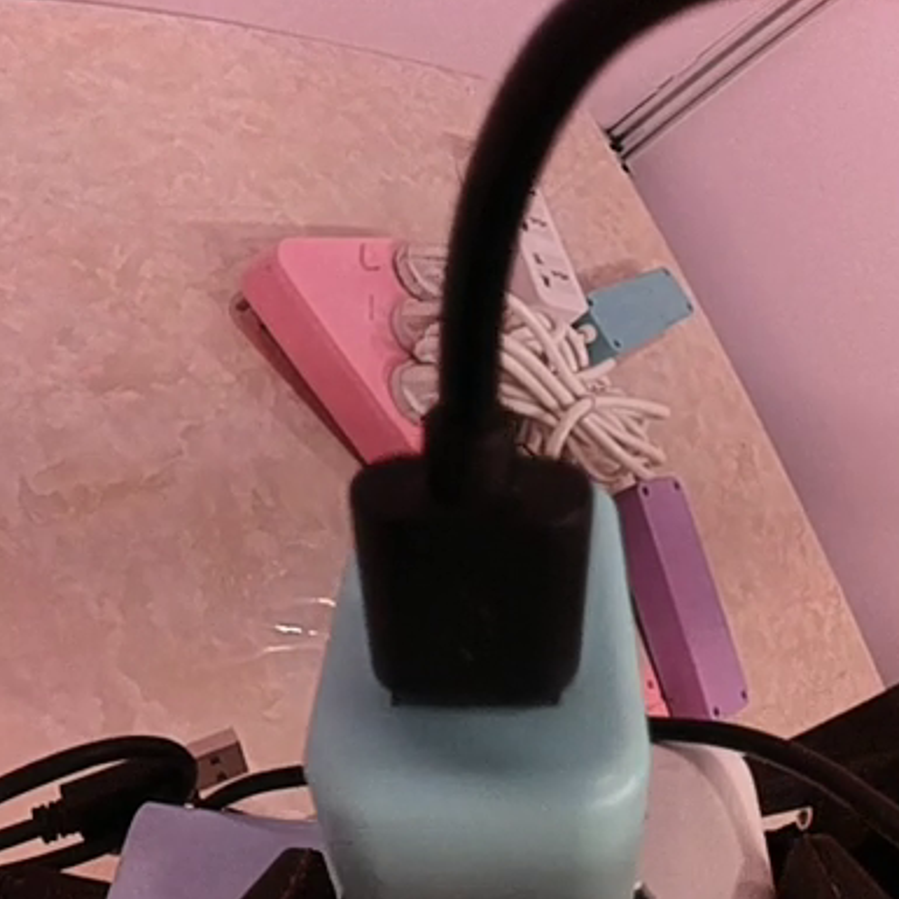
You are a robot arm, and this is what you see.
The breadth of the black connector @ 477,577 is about 0.6 in.
